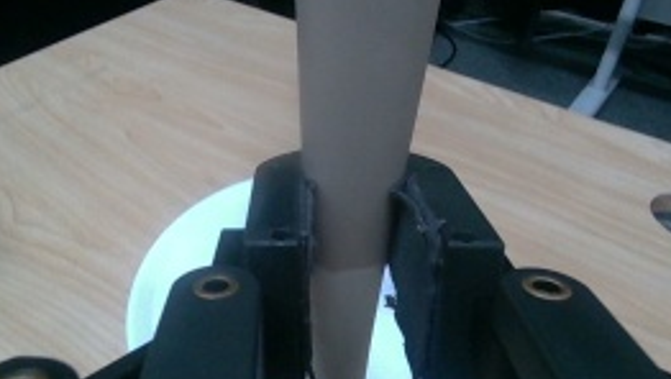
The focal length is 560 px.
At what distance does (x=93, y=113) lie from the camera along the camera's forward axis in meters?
0.442

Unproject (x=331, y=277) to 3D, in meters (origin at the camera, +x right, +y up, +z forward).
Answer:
(-0.001, -0.015, 0.097)

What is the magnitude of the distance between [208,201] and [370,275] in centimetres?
27.0

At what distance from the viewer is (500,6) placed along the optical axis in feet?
6.248

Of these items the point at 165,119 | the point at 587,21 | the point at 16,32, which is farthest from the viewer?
the point at 587,21

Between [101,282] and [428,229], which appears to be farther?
[101,282]

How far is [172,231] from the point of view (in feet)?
1.080

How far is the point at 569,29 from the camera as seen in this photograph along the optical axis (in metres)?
1.889

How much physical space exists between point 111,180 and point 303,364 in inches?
13.33

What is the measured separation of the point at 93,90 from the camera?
1.538ft

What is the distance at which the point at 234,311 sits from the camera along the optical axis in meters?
0.066

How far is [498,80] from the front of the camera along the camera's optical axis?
1684 mm

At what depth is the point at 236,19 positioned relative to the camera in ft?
1.942

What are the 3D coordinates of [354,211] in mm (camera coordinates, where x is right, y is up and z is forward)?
(3, -3, 89)

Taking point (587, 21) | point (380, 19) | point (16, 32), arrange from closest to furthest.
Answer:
point (380, 19) < point (16, 32) < point (587, 21)

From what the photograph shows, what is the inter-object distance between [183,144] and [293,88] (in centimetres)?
11.8

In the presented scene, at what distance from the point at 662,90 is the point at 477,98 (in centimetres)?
145.6

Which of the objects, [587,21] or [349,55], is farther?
[587,21]

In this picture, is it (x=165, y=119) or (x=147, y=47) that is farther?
(x=147, y=47)

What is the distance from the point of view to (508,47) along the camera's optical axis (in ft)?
6.070

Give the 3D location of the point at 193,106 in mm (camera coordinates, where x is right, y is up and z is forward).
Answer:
(-119, 70, 458)

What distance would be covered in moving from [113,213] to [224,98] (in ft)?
0.508

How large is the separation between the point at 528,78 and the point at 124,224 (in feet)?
5.134
